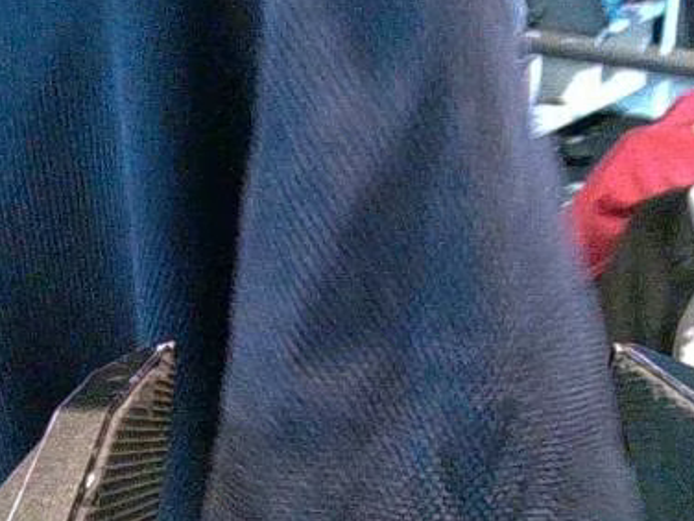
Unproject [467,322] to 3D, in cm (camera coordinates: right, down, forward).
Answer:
(1.3, 0.7, 8.2)

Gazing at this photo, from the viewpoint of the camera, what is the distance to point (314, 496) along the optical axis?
81 mm

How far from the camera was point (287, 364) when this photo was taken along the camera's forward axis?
91 millimetres

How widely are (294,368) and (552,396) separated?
3.1 cm

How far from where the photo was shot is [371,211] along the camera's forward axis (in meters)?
0.09

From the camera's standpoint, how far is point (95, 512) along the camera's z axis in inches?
3.04

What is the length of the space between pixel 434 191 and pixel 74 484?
51 millimetres

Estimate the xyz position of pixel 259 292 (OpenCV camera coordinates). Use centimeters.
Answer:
(-1.0, 0.4, 8.6)

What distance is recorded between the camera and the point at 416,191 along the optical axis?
3.43 inches

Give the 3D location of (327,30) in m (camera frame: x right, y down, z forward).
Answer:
(-0.002, -0.027, 0.088)

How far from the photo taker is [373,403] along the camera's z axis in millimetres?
84

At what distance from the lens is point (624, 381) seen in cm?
8.9

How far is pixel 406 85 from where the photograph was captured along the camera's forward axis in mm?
85

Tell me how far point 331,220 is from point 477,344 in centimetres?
2.1

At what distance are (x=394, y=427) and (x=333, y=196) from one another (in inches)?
1.06

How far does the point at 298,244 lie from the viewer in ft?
0.28
